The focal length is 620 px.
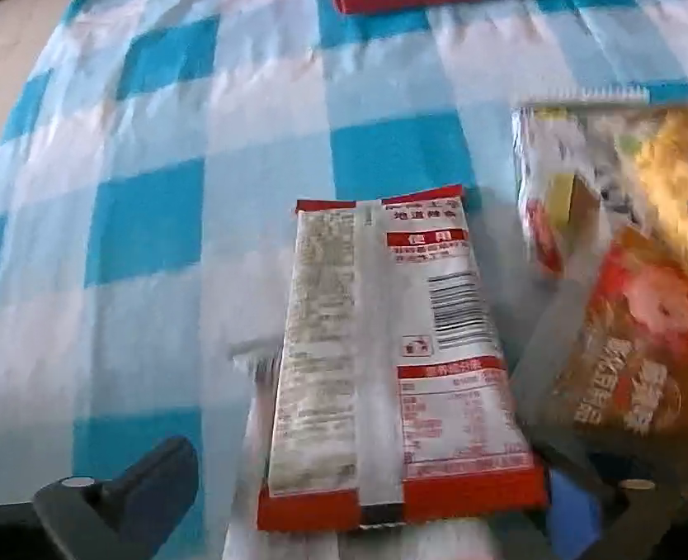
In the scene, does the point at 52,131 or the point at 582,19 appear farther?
the point at 52,131

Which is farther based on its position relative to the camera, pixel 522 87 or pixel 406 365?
pixel 522 87

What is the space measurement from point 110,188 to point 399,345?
0.581 feet

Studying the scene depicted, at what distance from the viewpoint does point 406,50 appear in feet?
0.904

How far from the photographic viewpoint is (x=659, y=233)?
0.540 ft

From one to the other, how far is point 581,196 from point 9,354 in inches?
9.35

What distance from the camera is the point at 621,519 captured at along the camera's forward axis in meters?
0.087

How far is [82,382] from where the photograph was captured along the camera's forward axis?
0.225 meters

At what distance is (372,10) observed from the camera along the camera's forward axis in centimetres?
29.1

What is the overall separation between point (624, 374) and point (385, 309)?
0.216 ft

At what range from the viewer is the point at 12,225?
27.5 cm

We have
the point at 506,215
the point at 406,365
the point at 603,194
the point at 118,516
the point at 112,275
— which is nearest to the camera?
the point at 118,516

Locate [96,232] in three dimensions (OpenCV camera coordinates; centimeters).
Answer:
(-10.9, -2.2, 25.8)

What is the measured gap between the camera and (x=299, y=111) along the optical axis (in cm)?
26.8

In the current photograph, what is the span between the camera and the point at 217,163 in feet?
0.859

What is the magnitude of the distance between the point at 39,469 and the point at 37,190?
142 mm

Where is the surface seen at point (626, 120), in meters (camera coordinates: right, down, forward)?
(0.107, -0.062, 0.214)

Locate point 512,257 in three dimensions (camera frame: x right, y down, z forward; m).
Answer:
(0.059, -0.008, 0.213)

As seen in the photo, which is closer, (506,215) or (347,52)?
(506,215)

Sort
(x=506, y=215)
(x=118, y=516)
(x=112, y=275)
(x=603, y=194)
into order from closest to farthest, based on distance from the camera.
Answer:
1. (x=118, y=516)
2. (x=603, y=194)
3. (x=506, y=215)
4. (x=112, y=275)

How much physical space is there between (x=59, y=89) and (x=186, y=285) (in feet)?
0.578

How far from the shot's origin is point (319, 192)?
243 mm
